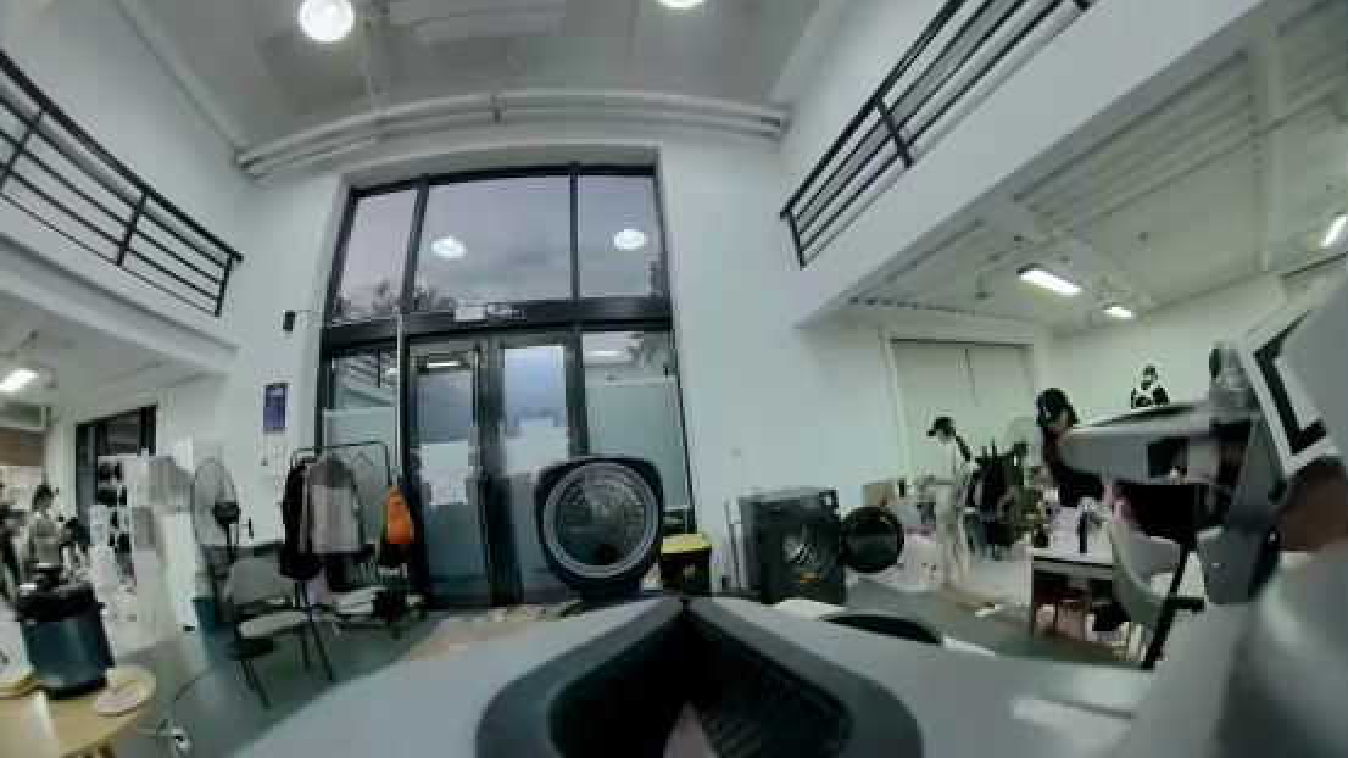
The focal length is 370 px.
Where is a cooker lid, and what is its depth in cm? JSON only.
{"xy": [600, 522], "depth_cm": 70.8}
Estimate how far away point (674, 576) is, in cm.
261.6
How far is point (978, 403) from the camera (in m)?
4.103
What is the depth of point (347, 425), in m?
2.729
